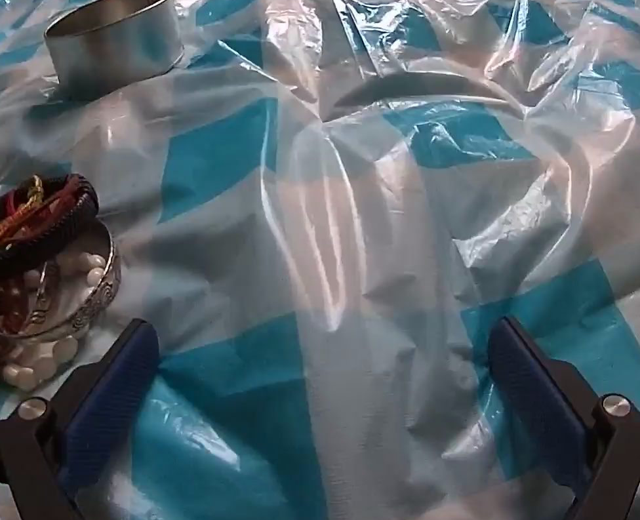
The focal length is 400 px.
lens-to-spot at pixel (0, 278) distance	10.9 centimetres.
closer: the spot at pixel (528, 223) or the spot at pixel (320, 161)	The spot at pixel (528, 223).
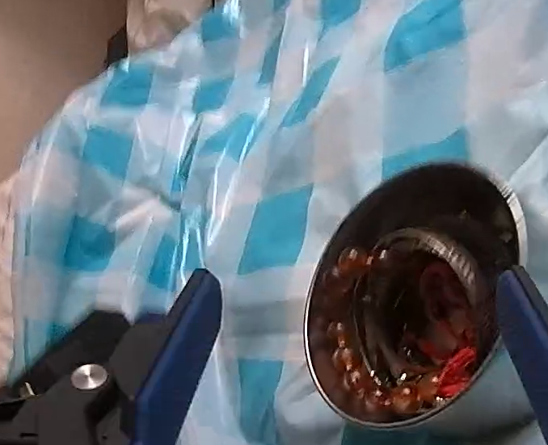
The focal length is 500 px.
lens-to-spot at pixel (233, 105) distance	50.1 centimetres.
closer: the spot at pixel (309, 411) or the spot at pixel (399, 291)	The spot at pixel (399, 291).
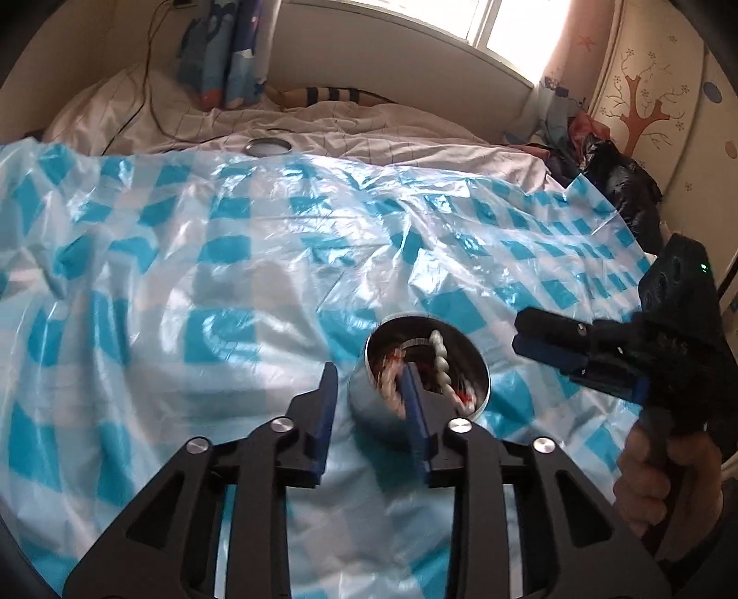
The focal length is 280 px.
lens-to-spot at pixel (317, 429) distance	8.1 centimetres.
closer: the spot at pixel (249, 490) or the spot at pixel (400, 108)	The spot at pixel (249, 490).
